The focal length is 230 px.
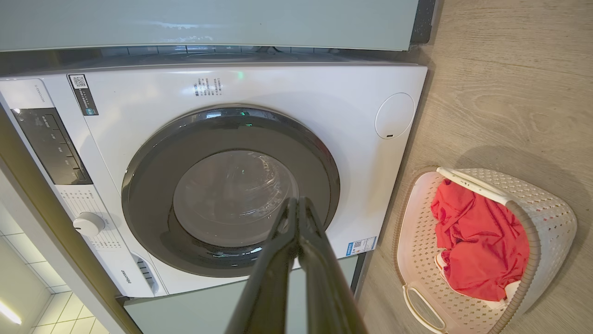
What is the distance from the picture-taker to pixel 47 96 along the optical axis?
36.9cm

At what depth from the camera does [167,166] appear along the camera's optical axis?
441 mm

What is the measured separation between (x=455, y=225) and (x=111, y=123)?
67.0 centimetres

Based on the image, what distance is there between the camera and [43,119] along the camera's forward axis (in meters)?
0.38

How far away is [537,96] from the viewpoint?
0.34 metres

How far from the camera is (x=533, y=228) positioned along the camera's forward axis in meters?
0.25

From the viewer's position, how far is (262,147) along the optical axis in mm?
474

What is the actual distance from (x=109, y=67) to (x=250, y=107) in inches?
9.84

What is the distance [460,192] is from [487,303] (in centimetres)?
21.4

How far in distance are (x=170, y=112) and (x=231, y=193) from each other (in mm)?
231

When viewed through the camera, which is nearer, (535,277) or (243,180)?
(535,277)

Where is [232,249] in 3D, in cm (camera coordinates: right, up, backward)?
(-17.1, -23.0, -62.9)

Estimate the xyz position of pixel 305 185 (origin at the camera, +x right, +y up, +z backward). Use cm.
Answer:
(2.6, -4.9, -55.8)

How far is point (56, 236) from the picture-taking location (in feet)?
1.50

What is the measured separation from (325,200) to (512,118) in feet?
1.32

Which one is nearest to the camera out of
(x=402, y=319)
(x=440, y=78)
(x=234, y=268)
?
(x=440, y=78)

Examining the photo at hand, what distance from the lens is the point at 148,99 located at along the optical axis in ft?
1.33

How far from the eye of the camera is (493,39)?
1.319 ft

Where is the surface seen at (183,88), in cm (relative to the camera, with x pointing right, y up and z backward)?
(-20.2, 14.0, -41.2)

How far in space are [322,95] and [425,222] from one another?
356mm

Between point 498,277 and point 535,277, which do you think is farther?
point 498,277

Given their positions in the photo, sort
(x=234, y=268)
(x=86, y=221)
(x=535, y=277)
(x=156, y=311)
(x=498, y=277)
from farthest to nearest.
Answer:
(x=156, y=311) → (x=234, y=268) → (x=86, y=221) → (x=498, y=277) → (x=535, y=277)
